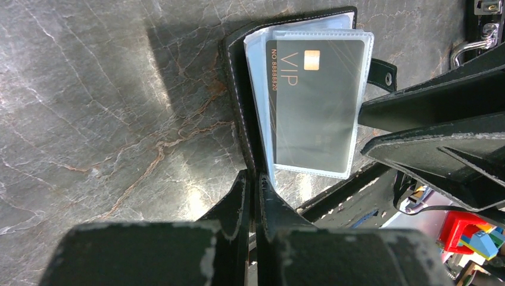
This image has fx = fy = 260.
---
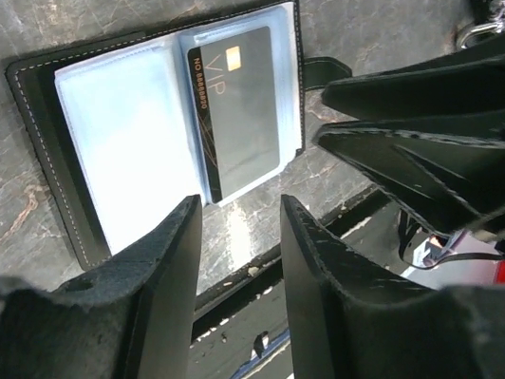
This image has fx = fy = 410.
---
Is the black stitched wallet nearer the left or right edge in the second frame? left
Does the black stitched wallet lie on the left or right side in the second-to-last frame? right
